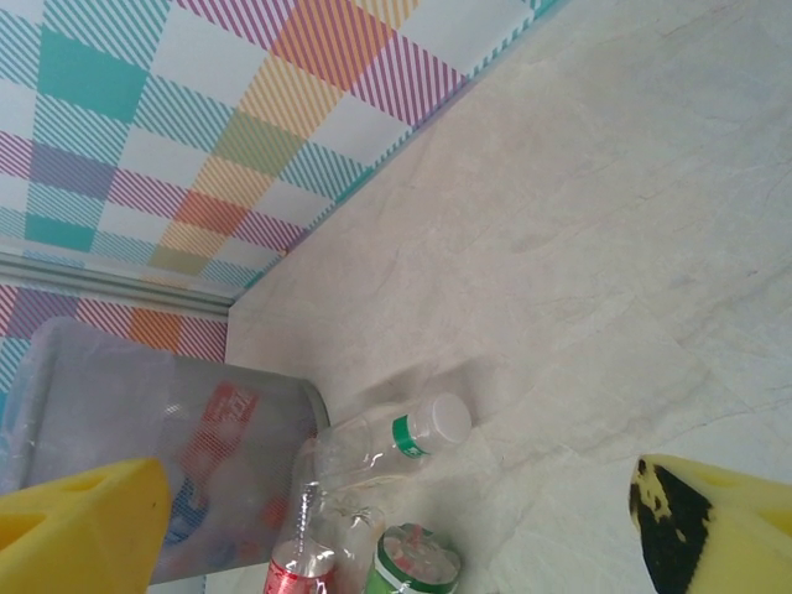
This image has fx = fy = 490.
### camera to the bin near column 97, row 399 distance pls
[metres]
0.406 metres.

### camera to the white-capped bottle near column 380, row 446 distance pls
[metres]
0.389 metres.

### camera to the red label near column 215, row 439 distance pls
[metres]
0.469 metres.

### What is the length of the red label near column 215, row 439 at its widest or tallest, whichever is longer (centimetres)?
Somewhere around 10.0 centimetres.

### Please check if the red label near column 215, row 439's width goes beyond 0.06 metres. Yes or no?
No

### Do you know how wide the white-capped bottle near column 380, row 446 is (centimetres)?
Close to 5.9 centimetres.

